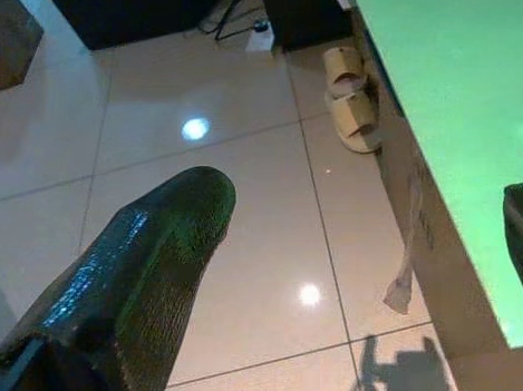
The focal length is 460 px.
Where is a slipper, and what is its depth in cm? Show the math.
Position in the image: (354, 113)
Edges: (346, 96), (367, 152)
Span in the image = √((367 − 346)² + (152 − 96)²) = 60 px
Real span ≈ 13.5 cm
Distance = focal length × real span / span in the image = 460 × 13.5 / 60 = 103.5 cm
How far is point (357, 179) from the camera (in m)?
0.963
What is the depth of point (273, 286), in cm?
86.2
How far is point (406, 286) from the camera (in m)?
0.819
